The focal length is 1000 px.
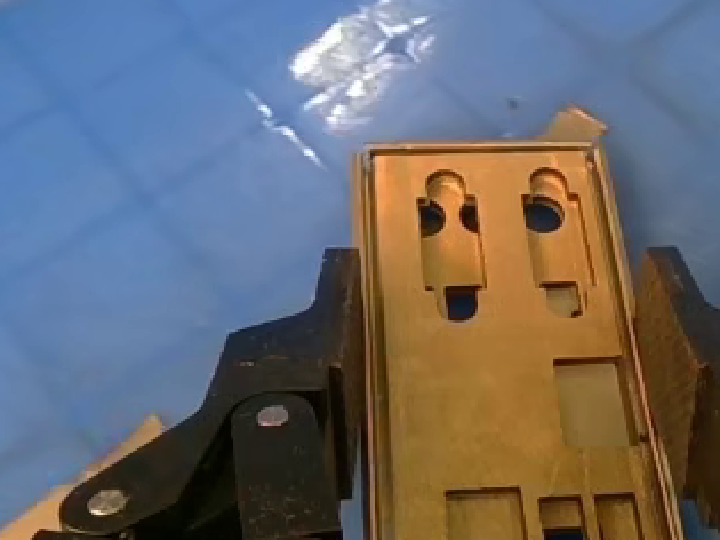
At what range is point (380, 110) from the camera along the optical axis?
21.8 cm

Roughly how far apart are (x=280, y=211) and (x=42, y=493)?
2.76 inches

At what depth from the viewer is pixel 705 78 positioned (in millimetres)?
216

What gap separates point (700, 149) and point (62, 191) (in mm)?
134

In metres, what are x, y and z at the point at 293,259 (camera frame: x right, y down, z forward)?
(-0.013, -0.002, 0.199)

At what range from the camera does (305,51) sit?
22.9 cm

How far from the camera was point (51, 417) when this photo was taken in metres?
0.184

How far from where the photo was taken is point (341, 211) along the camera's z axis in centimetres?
20.5

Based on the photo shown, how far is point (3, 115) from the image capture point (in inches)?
8.90

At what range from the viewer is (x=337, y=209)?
0.205 meters

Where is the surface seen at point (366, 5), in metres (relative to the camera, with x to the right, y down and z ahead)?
(0.002, -0.063, 0.235)

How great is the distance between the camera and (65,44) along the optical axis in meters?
0.237

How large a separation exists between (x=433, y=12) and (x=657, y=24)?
5.2cm

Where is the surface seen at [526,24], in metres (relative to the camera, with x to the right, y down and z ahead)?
(0.039, -0.057, 0.228)

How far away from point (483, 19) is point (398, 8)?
20 millimetres

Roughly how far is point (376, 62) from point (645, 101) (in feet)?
0.200

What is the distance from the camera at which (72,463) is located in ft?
0.588
